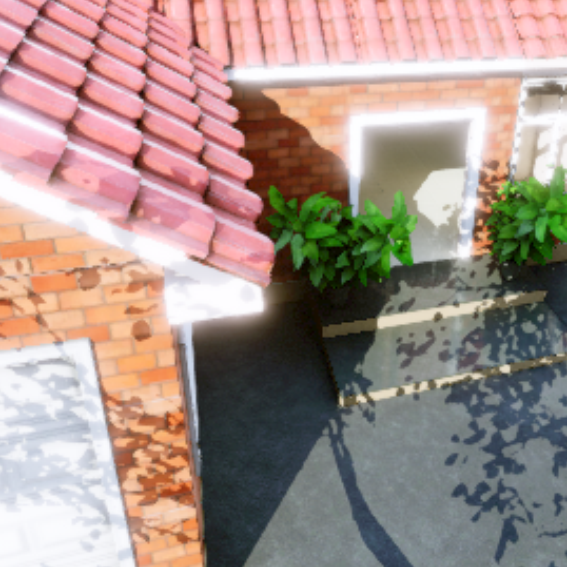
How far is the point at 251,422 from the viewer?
758 cm

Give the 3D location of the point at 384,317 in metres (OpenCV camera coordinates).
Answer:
(1.27, 0.39, 8.34)

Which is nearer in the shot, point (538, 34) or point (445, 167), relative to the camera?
point (538, 34)

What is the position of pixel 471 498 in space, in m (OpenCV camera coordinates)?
(1.82, 2.02, 6.53)

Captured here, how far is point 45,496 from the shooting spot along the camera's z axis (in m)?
5.02

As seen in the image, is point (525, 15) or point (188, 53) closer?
point (188, 53)

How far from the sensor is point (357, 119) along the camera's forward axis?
307 inches

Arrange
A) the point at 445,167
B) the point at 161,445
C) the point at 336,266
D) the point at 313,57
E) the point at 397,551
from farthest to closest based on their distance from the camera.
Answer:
the point at 445,167, the point at 336,266, the point at 313,57, the point at 397,551, the point at 161,445

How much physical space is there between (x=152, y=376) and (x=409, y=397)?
393cm

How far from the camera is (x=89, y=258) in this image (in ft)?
12.9

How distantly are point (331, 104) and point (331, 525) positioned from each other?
173 inches

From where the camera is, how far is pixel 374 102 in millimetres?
7744

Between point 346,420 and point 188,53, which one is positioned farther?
point 346,420

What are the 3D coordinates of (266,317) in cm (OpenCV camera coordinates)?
(-14, 38, 901)

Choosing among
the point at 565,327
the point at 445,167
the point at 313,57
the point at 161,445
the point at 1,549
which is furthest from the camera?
the point at 445,167

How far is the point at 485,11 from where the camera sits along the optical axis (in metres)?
7.51

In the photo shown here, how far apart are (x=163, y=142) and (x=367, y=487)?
3953 millimetres

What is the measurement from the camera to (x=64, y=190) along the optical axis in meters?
3.38

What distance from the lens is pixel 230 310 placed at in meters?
3.91

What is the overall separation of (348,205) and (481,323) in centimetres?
225

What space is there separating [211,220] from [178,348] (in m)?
1.37

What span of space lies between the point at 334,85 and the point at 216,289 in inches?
177

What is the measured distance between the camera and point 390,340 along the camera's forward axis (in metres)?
8.23
